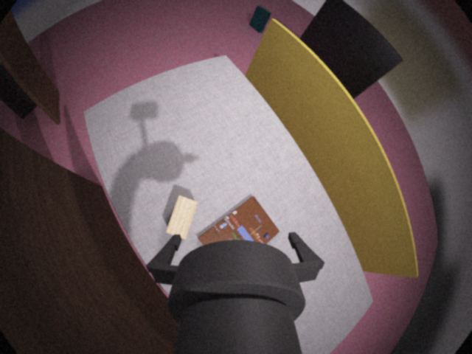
Prompt: Homework: in the wrist camera image, how far above or below the gripper axis is the spot at pixel (x=233, y=147)?
Response: In the eye-in-hand camera, the up/down gap between the gripper's aim and the spot at pixel (x=233, y=147) is 20 millimeters up.

Prompt: How far in front of the tool tip does the block sit along the gripper's axis, ignoring sideways offset?
Response: The axial distance from the jaws to the block is 177 millimeters.

Prompt: what in-plane offset gets the end effector aligned with the spot at pixel (x=246, y=139) in the wrist cam view
Response: The sideways and vertical offset from the gripper's axis to the spot at pixel (x=246, y=139) is 40 millimeters to the right and 42 millimeters up.

